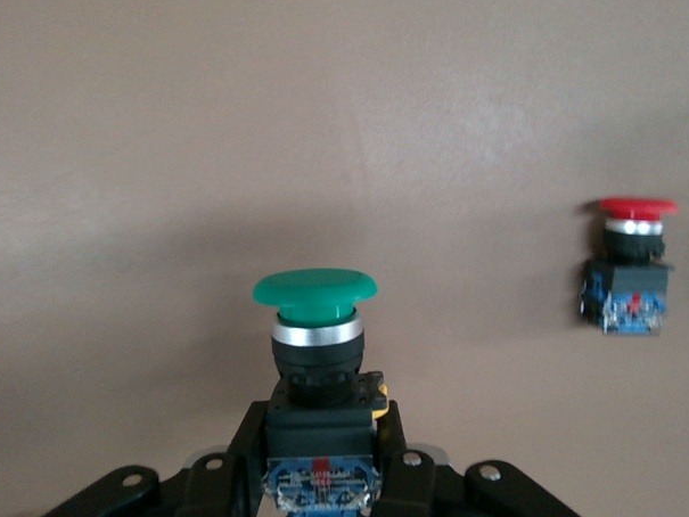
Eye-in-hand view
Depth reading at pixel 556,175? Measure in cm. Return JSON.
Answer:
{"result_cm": 26.1}
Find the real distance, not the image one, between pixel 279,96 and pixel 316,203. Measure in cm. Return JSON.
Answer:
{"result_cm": 6.4}
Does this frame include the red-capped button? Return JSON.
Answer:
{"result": true}
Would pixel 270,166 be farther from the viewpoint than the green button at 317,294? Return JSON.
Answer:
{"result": true}
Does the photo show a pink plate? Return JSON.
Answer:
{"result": false}
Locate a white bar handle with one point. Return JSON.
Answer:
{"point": null}
